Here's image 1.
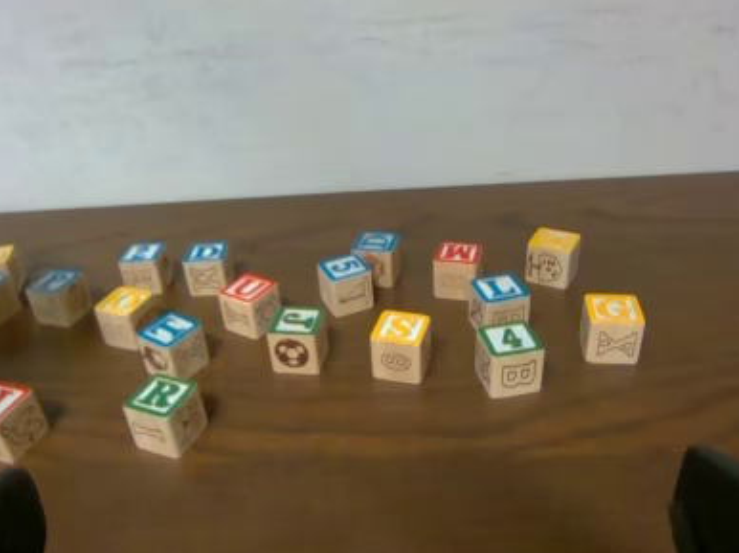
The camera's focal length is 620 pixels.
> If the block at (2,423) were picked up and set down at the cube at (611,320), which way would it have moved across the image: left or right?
Right.
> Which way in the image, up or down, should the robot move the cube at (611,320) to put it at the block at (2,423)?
Down.
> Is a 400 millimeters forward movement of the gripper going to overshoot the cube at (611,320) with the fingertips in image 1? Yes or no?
Yes.
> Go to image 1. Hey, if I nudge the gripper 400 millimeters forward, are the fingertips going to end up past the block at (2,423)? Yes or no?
Yes.
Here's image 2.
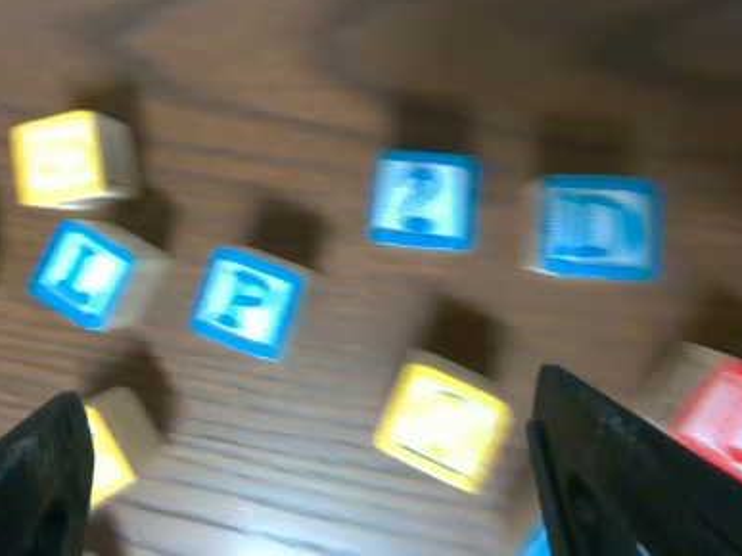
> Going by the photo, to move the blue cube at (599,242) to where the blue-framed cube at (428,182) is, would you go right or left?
Left.
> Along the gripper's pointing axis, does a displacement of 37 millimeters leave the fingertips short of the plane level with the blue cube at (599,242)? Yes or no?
Yes.
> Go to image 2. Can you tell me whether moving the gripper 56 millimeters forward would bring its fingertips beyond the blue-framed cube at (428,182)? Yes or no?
No.
